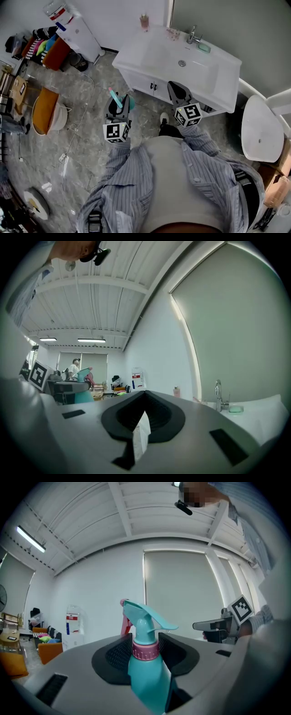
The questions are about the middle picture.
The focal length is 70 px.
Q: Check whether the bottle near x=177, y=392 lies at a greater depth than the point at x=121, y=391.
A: No
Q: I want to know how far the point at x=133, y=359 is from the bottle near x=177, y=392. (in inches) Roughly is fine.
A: 78 inches
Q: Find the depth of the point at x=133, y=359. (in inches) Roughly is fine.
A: 95 inches
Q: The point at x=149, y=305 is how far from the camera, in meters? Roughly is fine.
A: 1.48 meters
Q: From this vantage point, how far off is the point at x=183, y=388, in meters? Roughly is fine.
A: 0.66 meters
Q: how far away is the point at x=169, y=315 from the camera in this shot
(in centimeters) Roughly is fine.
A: 90 centimeters
